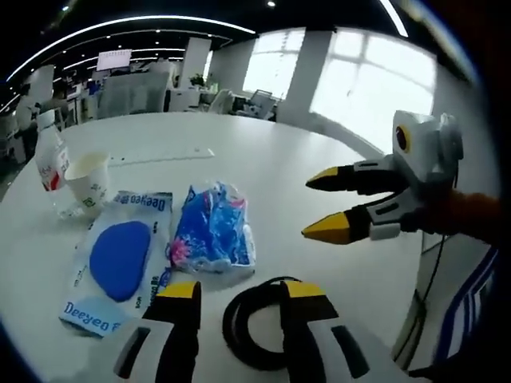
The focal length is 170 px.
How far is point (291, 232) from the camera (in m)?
0.268
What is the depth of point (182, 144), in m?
0.434
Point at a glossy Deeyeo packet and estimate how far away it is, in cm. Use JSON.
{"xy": [118, 259], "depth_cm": 16.0}
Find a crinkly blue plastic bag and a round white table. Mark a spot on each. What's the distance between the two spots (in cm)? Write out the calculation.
Crinkly blue plastic bag: pixel (211, 232), depth ≈ 20.6 cm
Round white table: pixel (263, 163), depth ≈ 42.5 cm
Offset across the image ≈ 15.9 cm
Depth offset = 42.5 - 20.6 = 21.9 cm
Total distance = √(offset across the image² + depth offset²) = √(15.9² + 21.9²) = 27.1 cm
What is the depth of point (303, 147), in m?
0.610
